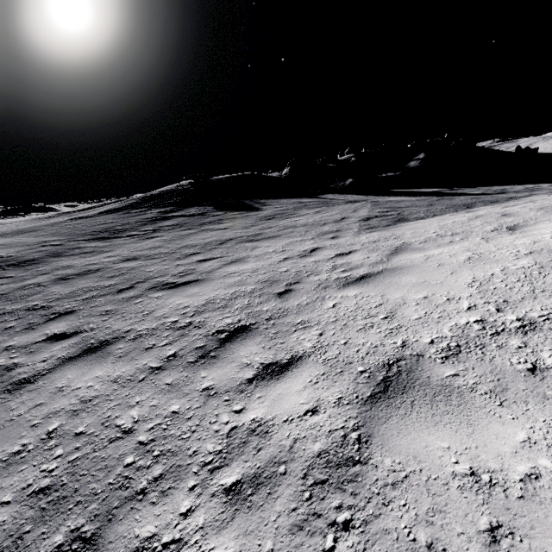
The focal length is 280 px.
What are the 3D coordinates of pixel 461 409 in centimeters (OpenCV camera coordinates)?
(130, 93, 193)

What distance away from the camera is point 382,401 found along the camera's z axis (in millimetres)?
2193

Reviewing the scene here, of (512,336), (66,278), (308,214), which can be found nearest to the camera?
(512,336)

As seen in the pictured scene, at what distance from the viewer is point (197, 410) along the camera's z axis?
266 cm

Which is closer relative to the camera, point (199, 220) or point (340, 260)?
point (340, 260)

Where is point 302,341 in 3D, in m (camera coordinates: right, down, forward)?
(0.32, 0.80, 3.37)

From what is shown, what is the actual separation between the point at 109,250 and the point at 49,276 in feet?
9.08

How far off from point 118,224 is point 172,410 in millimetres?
16005

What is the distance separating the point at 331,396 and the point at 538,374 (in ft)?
4.97

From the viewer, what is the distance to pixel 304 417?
228 centimetres

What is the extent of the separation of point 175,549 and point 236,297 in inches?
144

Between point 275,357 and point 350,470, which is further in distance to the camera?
point 275,357

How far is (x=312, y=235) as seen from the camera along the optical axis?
9.05 m

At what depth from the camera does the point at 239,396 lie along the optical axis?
2738mm

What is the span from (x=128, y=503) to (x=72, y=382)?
82.7 inches

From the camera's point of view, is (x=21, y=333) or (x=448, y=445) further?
(x=21, y=333)

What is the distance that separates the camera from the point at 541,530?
1.27 m

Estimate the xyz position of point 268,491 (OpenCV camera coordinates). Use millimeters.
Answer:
(-48, 1403, 1800)

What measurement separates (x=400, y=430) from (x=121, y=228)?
16.3 m

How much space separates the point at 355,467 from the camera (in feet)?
5.84

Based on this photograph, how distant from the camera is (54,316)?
18.2 feet

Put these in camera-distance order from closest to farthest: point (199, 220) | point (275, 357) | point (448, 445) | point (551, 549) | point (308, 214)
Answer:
point (551, 549) < point (448, 445) < point (275, 357) < point (308, 214) < point (199, 220)

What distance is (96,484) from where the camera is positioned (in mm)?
2123
